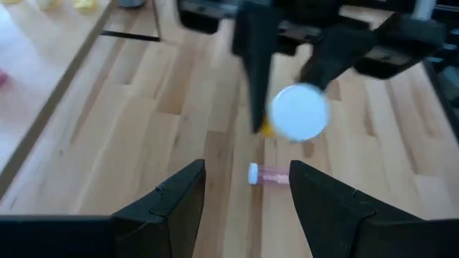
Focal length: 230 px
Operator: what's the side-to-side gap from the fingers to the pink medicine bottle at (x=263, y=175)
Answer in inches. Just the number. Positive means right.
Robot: +1.3
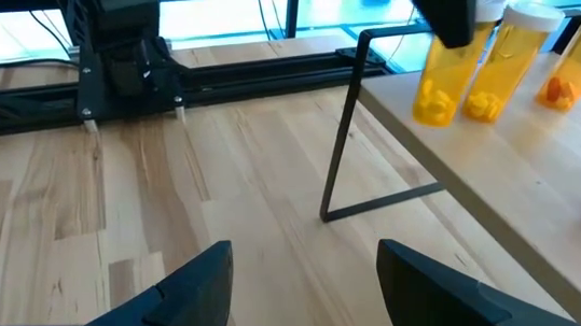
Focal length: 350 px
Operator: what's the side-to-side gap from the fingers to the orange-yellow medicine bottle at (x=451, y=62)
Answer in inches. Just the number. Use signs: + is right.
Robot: +3.0
